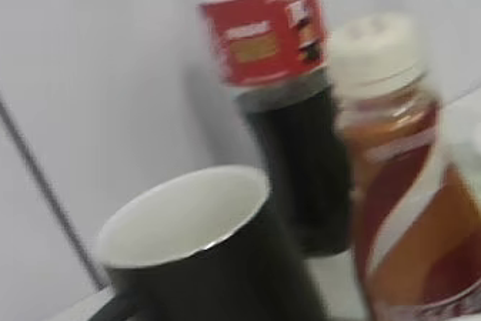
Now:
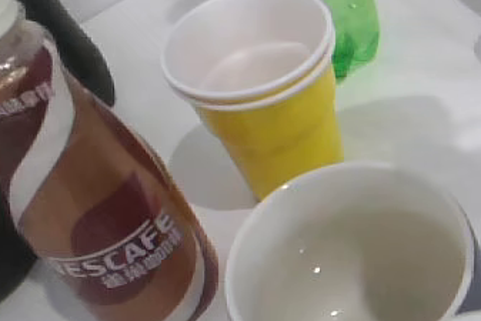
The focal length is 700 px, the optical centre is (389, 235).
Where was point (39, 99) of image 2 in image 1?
[425, 142]
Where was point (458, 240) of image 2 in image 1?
out of view
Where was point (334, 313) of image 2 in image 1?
out of view
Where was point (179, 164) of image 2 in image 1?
hidden
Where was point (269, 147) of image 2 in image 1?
out of view
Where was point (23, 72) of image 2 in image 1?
[418, 116]
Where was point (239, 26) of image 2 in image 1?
out of view
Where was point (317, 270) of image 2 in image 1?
out of view
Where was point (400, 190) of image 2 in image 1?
out of view
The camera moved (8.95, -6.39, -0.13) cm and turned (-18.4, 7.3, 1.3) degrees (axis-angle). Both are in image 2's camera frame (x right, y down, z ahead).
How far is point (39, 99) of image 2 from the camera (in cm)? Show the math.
Match in image 1: (425, 142)
Lens distortion: small
With the camera's turn undone = (425, 142) rotated by (18.4, -7.3, -1.3) degrees = (329, -106)
Parallax in x = 329 - 39 = 290 px
Pixels from centre = 329 - 389 = -60 px
Depth = (focal length * move right - pixels from centre * move ahead) / parallax = (700 * 8.95 - (-60) * (-0.13)) / 290 = (6265 - 7.8) / 290 = 6257.2 / 290 = 21.6 cm
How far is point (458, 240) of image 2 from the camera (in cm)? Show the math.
Match in image 1: out of view, so can't triangulate
Depth by eye ~ 21.4 cm
